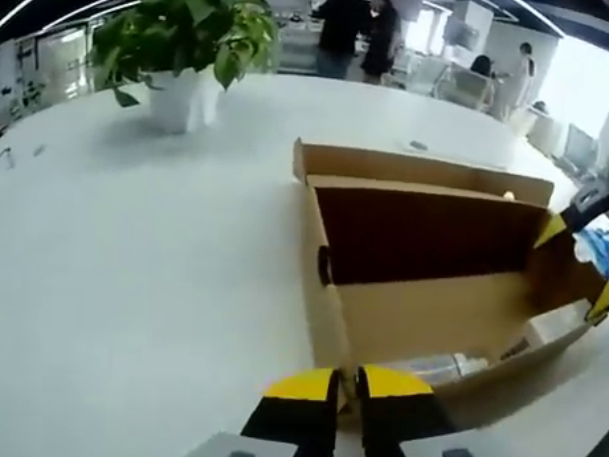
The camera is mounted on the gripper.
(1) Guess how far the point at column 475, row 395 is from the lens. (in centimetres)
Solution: It's 16.9 centimetres away.
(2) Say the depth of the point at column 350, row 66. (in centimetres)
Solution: The depth is 261.1 centimetres.
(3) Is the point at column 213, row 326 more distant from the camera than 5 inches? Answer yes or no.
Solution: yes
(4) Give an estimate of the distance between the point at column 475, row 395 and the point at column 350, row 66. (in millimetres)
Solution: About 3092 millimetres.
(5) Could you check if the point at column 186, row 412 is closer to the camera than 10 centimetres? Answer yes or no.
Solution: no
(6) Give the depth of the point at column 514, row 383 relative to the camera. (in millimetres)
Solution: The depth is 172 millimetres.
